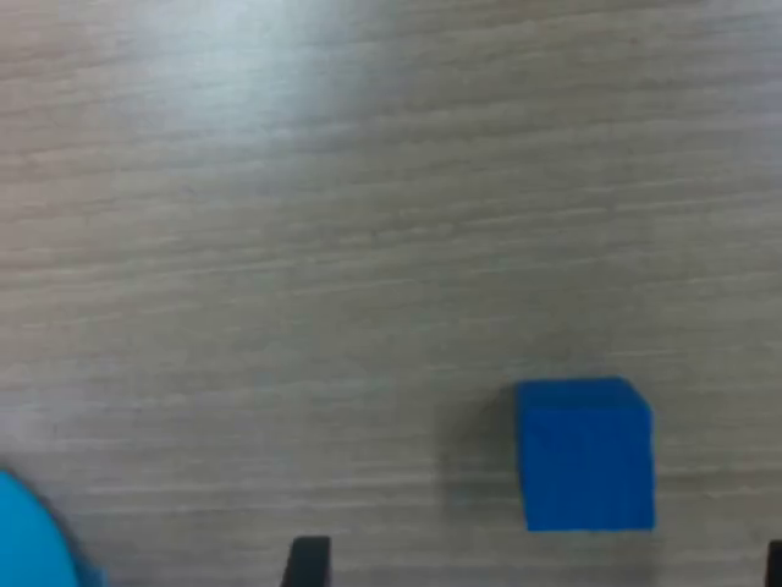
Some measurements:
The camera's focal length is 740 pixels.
### How wide does the hand have to open to take the blue cube? Reply in plain English.
Maybe 1.0 in.

### How far back from the lens is the blue bin? Reply in plain English.
Close to 7.1 in.

### How far would I have to move to get from the blue cube at (584, 455) to the blue bin at (27, 541) in a straight line? Reply in plain English.
They're about 5.2 in apart.

